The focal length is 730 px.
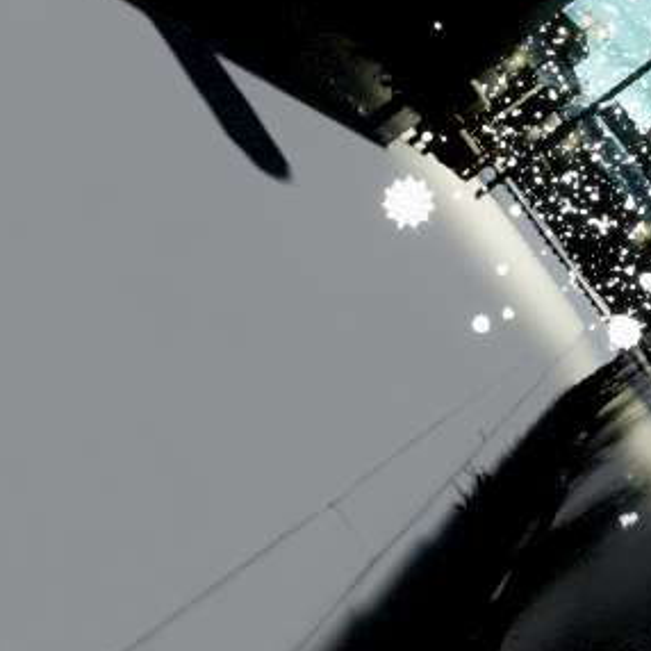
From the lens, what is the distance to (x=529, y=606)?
1.93 m

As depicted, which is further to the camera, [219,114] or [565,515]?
[219,114]

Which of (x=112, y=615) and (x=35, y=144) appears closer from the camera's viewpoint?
(x=112, y=615)

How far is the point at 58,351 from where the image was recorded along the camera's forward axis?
118 inches

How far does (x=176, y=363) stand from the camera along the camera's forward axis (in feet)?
11.5

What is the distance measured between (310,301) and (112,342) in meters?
2.13

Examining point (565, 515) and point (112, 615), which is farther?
point (565, 515)

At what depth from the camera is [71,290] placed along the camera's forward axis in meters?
3.23

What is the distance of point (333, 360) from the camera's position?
4.87 metres

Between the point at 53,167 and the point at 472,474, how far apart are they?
4117mm

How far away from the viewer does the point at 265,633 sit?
2.87m

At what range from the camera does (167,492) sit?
299 centimetres

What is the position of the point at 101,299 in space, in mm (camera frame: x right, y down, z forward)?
(-905, -139, 3366)

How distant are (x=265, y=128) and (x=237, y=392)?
12.6 feet

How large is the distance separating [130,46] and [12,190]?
2.53 m

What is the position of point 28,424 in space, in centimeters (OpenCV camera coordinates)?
(-91, 29, 268)

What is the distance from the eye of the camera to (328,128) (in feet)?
30.1

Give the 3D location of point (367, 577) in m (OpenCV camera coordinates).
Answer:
(0.26, 1.29, 4.09)

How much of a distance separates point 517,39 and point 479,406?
671cm

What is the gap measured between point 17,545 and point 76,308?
1061 millimetres

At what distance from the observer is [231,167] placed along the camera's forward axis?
5.57 metres

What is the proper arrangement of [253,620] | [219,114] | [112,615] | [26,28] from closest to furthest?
[112,615], [253,620], [26,28], [219,114]

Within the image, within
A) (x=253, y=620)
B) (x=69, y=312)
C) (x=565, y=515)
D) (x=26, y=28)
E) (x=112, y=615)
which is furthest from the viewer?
(x=26, y=28)
